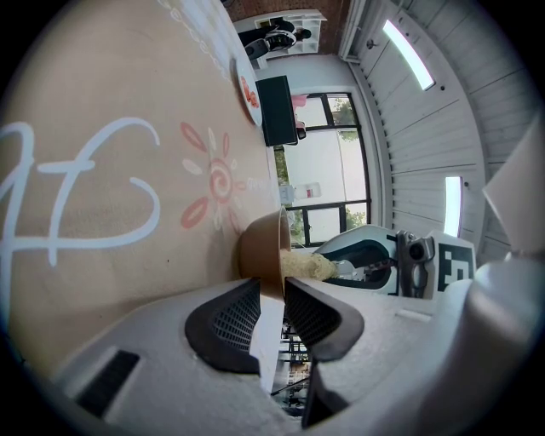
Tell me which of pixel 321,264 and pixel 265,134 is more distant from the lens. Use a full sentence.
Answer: Out of pixel 321,264 and pixel 265,134, the one further from the camera is pixel 265,134.
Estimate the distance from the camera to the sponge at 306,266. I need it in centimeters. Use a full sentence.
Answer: The distance from the camera to the sponge at 306,266 is 10.8 cm.
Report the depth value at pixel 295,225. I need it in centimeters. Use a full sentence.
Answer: The range from the camera to pixel 295,225 is 292.5 cm.
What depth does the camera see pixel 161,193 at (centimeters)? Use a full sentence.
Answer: In this image, the depth of pixel 161,193 is roughly 5.6 cm.
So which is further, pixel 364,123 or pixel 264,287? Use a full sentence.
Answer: Of pixel 364,123 and pixel 264,287, the one sitting further away is pixel 364,123.
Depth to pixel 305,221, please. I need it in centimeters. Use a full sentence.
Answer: Pixel 305,221 appears at a camera distance of 288.4 cm.
